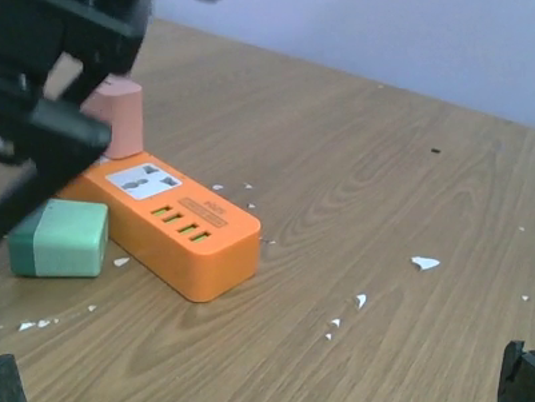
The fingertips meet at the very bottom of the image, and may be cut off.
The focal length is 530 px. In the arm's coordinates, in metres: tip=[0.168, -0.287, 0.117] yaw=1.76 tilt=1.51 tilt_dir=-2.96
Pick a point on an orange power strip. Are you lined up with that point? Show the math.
Orange power strip: pixel (184, 231)
Where the gripper would land, going straight down: below the picture
Gap right in the picture ~ -0.030 m
Gap up in the picture ~ 0.163 m
Picture right, in the arm's axes = (cos(yaw), sin(yaw)) = (cos(1.76), sin(1.76)) = (-0.188, 0.982)
Picture up, in the arm's axes = (-sin(yaw), cos(yaw)) = (-0.982, -0.188)
Move = gap right * picture right + gap up * picture up = -0.030 * (-0.188, 0.982) + 0.163 * (-0.982, -0.188) = (-0.154, -0.060) m
Target = tip + move = (0.168, -0.287) + (-0.154, -0.060) = (0.014, -0.347) m
Distance to move = sqrt((-0.154)**2 + (-0.060)**2) = 0.165 m
Lined up (within 0.02 m)? 0.165 >= 0.02, so no
